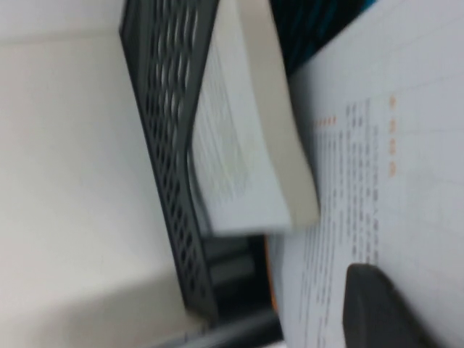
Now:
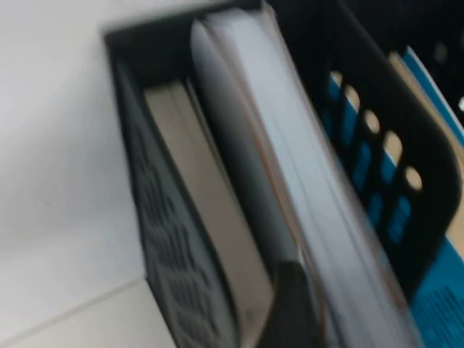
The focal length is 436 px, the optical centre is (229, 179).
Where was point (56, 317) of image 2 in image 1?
[33, 47]
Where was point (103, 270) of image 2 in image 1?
[86, 9]
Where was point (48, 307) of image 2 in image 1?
[29, 32]
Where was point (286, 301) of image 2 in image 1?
on the gripper
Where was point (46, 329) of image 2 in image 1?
[22, 53]
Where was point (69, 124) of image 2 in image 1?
out of view
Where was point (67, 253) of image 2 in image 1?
out of view
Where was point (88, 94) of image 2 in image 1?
out of view
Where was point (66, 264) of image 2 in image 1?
out of view
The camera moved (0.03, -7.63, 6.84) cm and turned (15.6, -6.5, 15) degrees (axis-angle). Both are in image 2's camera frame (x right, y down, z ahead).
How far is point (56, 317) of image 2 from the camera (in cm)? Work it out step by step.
Match in image 1: (33, 47)
Lens distortion: small
With the camera's turn undone = (33, 47) rotated by (-15.6, 6.5, -15) degrees = (84, 216)
Parallax in y = 216 - 317 = -101 px
Pixels from centre = 216 - 179 = 37 px
Depth = (focal length × move down - pixels from centre × move ahead) / parallax = (436 × (-7.63) - 37 × 6.84) / (-101) = (-3326.68 - 253.08) / (-101) = -3579.76 / (-101) = 35.4 cm
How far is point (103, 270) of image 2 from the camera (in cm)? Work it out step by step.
Match in image 1: (86, 9)
Lens distortion: small
With the camera's turn undone = (86, 9) rotated by (-15.6, 6.5, -15) degrees = (124, 170)
Parallax in y = 170 - 270 = -100 px
Pixels from centre = 170 - 179 = -9 px
Depth = (focal length × move down - pixels from centre × move ahead) / parallax = (436 × (-7.63) - (-9) × 6.84) / (-100) = (-3326.68 - (-61.56)) / (-100) = -3265.12 / (-100) = 32.7 cm
